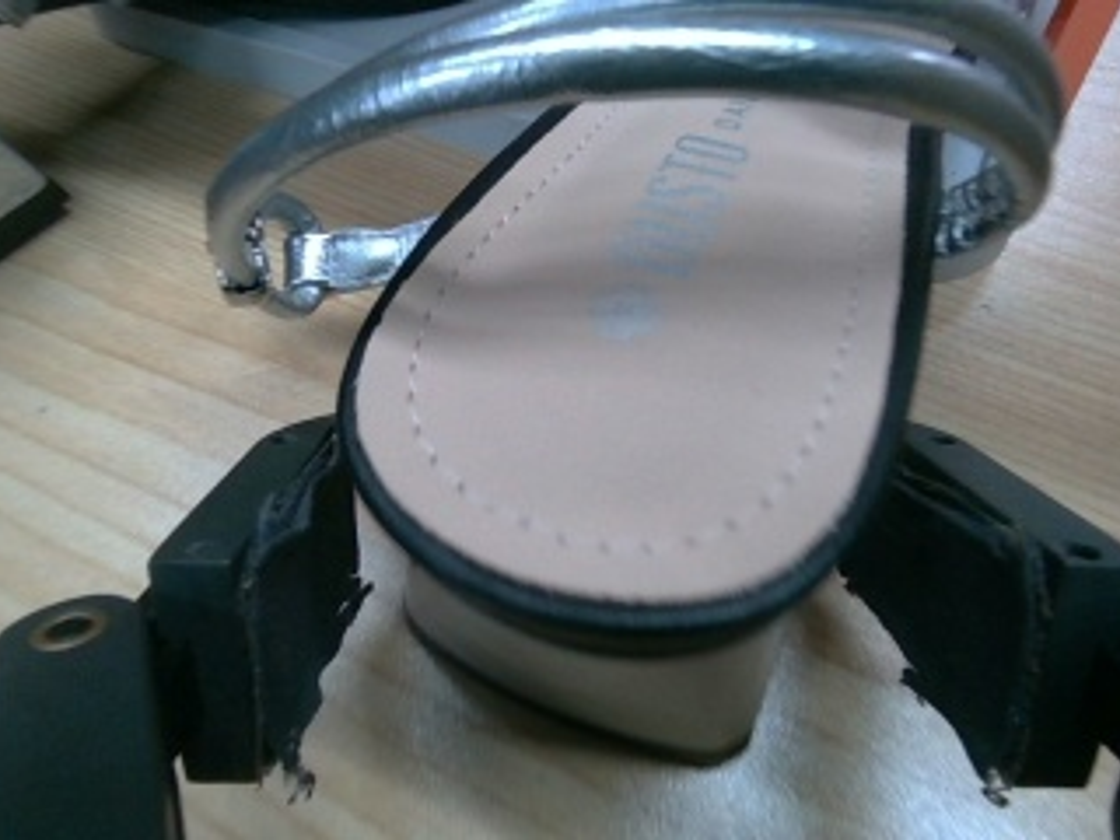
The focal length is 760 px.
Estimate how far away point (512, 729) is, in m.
0.102
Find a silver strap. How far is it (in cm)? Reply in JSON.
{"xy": [533, 54], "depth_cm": 5.5}
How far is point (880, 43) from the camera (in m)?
0.057
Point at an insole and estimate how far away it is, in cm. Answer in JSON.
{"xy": [624, 369], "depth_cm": 6.8}
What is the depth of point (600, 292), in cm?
7.4
